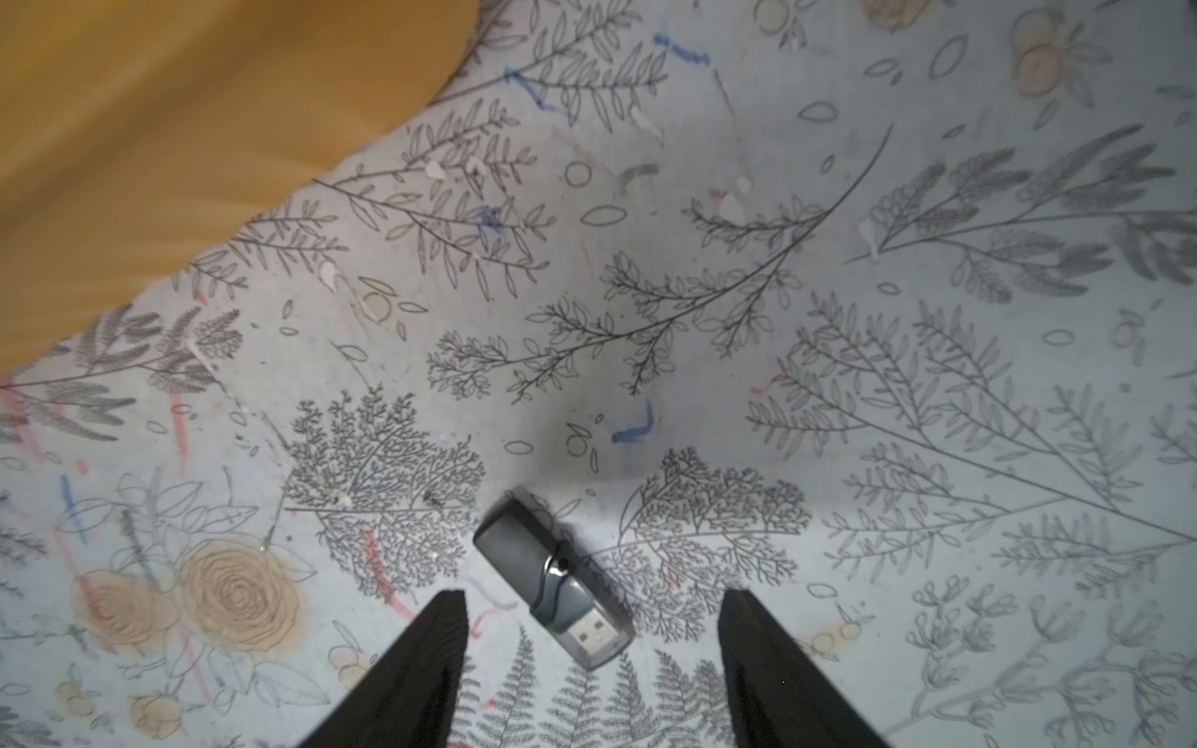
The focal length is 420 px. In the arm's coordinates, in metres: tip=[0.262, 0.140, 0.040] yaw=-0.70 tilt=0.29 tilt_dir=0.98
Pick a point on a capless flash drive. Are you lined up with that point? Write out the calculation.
Capless flash drive: pixel (553, 580)
Going straight down, the gripper lands at: (599, 536)
Offset right in the image ≈ -0.012 m
Offset up in the image ≈ -0.009 m
Image right, in the arm's axes = (cos(yaw), sin(yaw)) = (cos(-0.70), sin(-0.70)) = (0.765, -0.644)
Image up, in the arm's axes = (-sin(yaw), cos(yaw)) = (0.644, 0.765)
Move = offset right · image right + offset up · image up = -0.012 · (0.765, -0.644) + (-0.009) · (0.644, 0.765) = (-0.015, 0.001) m
New position = tip + move = (0.262, 0.140) + (-0.015, 0.001) = (0.247, 0.141) m
Length of the move = √((-0.015)² + 0.001²) = 0.015 m
Lined up (within 0.02 m)? 0.015 < 0.02, so yes
